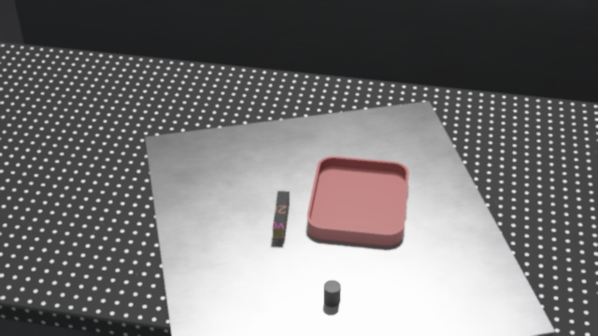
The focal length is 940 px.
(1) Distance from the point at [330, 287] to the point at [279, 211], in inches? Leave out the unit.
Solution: 5.4
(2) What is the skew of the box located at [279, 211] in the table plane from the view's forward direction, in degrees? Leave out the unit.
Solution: 4
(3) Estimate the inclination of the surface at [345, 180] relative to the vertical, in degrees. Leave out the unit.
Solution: 90
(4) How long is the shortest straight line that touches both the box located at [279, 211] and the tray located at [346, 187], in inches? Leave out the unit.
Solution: 0.9
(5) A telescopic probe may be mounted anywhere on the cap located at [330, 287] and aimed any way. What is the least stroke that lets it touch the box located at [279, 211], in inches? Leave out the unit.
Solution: 3.8
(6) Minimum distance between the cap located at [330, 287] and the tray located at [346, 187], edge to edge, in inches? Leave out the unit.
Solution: 3.4
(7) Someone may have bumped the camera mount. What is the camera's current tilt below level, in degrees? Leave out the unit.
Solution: 39
